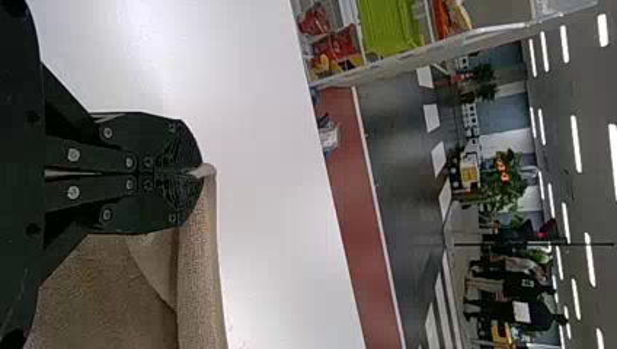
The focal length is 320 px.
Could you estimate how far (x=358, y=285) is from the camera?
2514 mm

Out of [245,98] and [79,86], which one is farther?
[245,98]

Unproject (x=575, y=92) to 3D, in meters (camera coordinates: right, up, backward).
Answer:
(5.325, 1.614, -6.222)

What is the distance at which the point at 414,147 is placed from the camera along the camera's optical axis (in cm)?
488.5

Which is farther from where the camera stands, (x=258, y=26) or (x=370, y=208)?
(x=370, y=208)

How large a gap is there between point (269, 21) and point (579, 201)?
8.895m

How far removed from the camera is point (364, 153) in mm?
3037

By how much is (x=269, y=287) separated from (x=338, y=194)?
6.732ft

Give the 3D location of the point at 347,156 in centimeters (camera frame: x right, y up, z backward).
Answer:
(32.4, 14.2, -266.7)

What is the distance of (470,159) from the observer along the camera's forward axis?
27.675ft

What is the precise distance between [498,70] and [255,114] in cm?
1104.6

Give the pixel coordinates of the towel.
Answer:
[198,277]

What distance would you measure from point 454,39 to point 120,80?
1.214 metres

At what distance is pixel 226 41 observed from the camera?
376mm

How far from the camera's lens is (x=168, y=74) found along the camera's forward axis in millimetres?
301

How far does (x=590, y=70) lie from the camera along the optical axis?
5.323 metres

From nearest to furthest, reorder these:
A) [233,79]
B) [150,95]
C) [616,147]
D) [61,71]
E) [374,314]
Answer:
[61,71], [150,95], [233,79], [374,314], [616,147]

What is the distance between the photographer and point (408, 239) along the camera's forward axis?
3.899 meters
